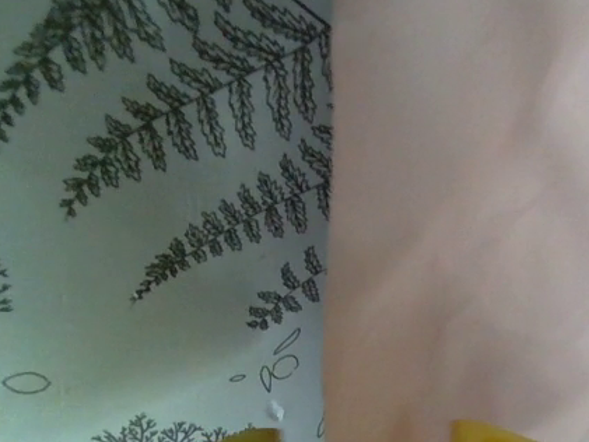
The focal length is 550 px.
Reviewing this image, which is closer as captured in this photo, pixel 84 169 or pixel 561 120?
pixel 84 169

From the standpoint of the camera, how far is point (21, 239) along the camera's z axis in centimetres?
7.8

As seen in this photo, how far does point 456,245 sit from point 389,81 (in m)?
0.046

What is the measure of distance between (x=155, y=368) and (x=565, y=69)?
0.099m

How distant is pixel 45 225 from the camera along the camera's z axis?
7.9cm

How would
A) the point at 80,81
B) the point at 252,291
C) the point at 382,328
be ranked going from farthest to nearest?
the point at 382,328 → the point at 252,291 → the point at 80,81

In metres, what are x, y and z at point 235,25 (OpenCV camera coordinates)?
(-0.008, -0.027, 0.077)

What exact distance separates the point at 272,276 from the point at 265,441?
0.094 ft

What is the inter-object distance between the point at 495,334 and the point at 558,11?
3.30 inches

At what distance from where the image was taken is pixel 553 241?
135mm

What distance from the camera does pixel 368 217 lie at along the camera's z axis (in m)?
0.105

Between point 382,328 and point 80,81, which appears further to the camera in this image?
point 382,328

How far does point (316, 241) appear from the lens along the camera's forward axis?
9.9 cm

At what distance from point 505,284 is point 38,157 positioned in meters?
0.110

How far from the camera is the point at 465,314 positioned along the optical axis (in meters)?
0.134

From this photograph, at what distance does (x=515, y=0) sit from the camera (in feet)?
0.312

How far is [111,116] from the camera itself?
7.6 cm

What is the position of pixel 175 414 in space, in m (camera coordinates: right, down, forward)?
(-0.022, 0.037, 0.104)

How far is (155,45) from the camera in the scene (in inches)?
2.92

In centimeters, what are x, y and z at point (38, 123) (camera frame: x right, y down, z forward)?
(-3.2, -1.2, 7.3)

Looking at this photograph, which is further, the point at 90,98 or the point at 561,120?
the point at 561,120

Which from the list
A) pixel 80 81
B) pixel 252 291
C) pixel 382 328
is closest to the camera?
pixel 80 81

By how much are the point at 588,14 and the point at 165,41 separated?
0.082m
